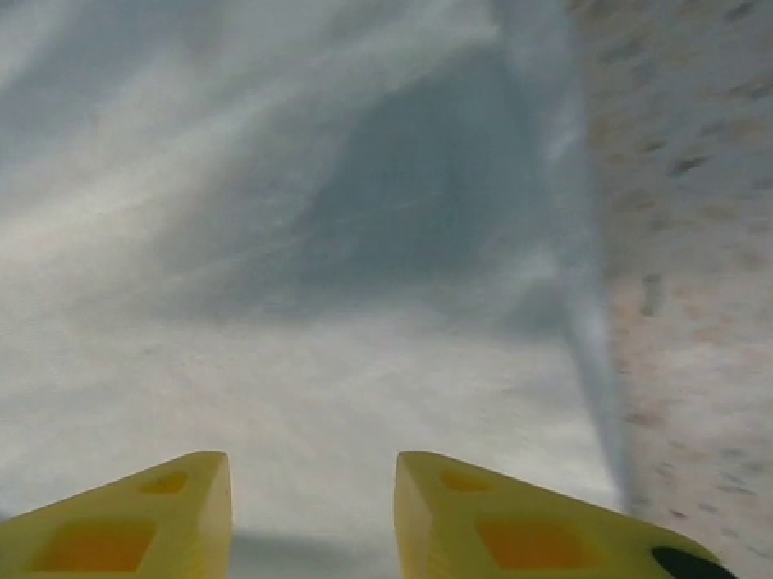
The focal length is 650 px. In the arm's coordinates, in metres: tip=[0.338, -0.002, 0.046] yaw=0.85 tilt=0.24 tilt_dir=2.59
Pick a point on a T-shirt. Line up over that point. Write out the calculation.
T-shirt: at (187, 173)
Going straight down, the gripper lands at: (318, 386)
Gap right in the picture ≈ -0.023 m
Gap up in the picture ≈ 0.041 m
Picture right, in the arm's axes = (cos(yaw), sin(yaw)) = (cos(0.85), sin(0.85)) = (0.660, 0.751)
Picture up, in the arm's axes = (-sin(yaw), cos(yaw)) = (-0.751, 0.660)
Move = gap right × picture right + gap up × picture up = -0.023 × (0.660, 0.751) + 0.041 × (-0.751, 0.660) = (-0.046, 0.010) m
New position = tip + move = (0.338, -0.002) + (-0.046, 0.010) = (0.292, 0.008) m
Length of the move = √((-0.046)² + 0.010²) = 0.047 m
Lined up before the move (within 0.02 m)? 0.047 ≥ 0.02, so no
